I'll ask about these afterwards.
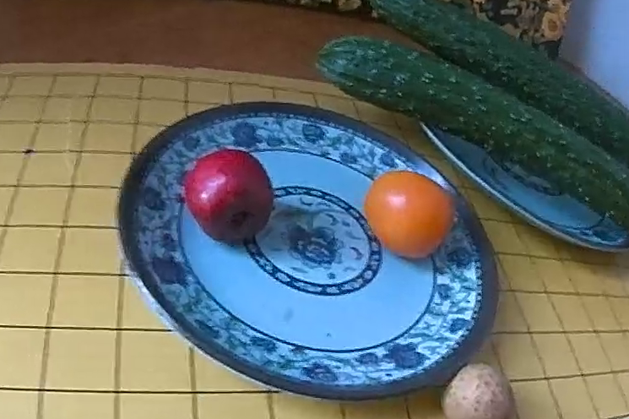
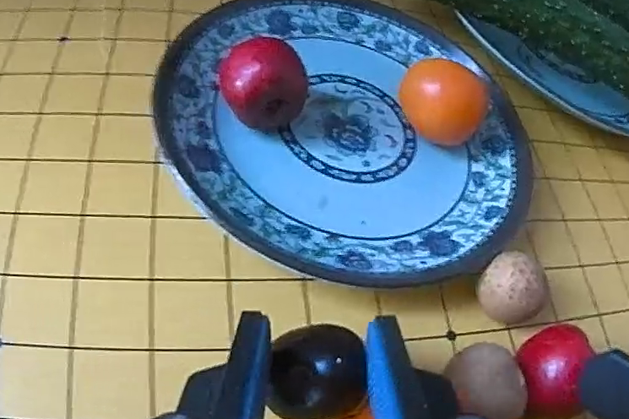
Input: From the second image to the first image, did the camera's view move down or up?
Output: Up
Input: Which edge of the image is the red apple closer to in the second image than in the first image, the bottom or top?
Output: Top
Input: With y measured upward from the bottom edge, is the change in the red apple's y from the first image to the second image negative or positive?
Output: Positive
